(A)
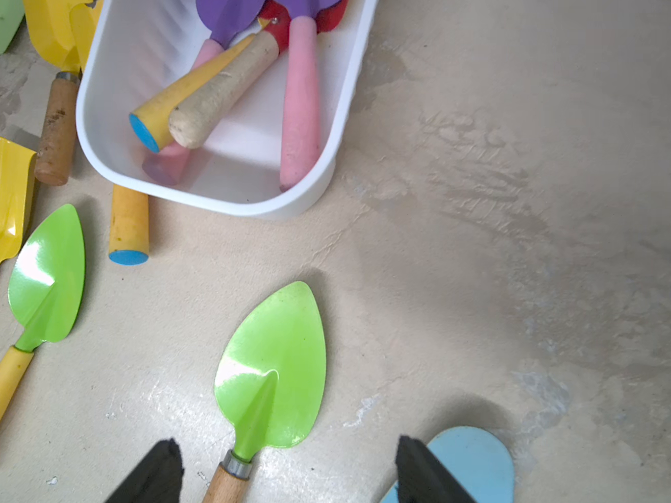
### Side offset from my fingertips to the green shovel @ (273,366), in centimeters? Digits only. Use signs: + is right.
-1.0

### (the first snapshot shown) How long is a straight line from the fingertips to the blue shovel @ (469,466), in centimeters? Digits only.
14.9

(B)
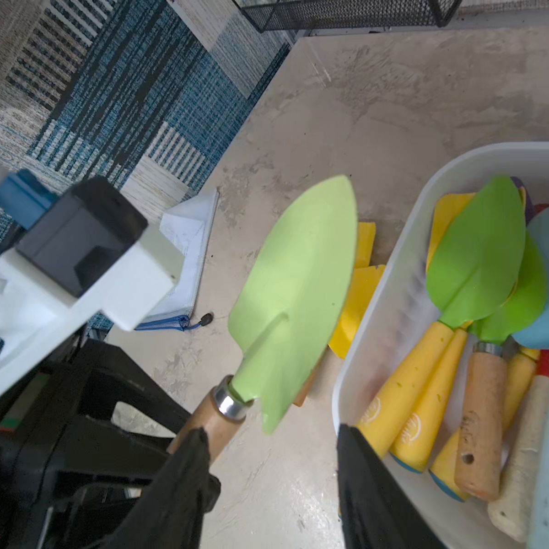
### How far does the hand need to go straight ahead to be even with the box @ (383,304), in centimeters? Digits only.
14.8

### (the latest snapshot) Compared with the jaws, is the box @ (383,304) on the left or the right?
right

